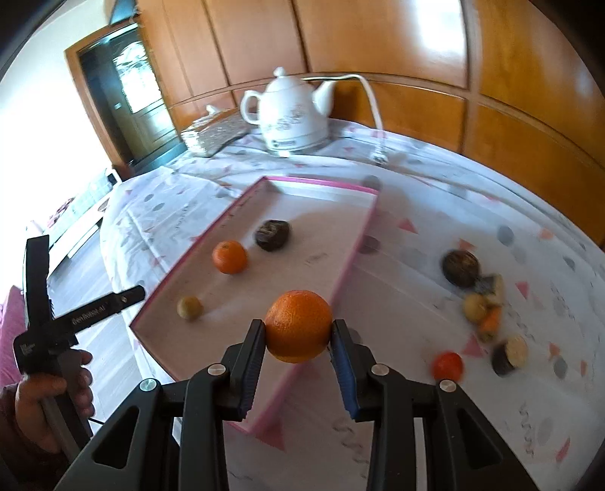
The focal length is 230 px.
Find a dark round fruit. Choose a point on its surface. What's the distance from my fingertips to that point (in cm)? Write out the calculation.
Where the fingertips would meet: at (299, 327), depth: about 12.9 cm
Dark round fruit: at (272, 234), depth: about 26.9 cm
Forward = object depth - fingertip depth = 26.9 - 12.9 = 14.0 cm
Right of the fingertips: about -3.1 cm
Down from the fingertips: about -7.0 cm
Straight-line distance = sqrt(forward^2 + right^2 + down^2) = sqrt(14.0^2 + (-3.1)^2 + (-7.0)^2) = 16.0 cm
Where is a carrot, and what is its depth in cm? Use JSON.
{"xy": [490, 320], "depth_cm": 16.7}
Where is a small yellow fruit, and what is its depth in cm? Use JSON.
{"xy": [189, 307], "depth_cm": 22.9}
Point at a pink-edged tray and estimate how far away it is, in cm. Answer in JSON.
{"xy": [347, 258], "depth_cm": 21.9}
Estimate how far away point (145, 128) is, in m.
2.926
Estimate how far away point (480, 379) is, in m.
0.149
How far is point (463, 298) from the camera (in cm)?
20.5
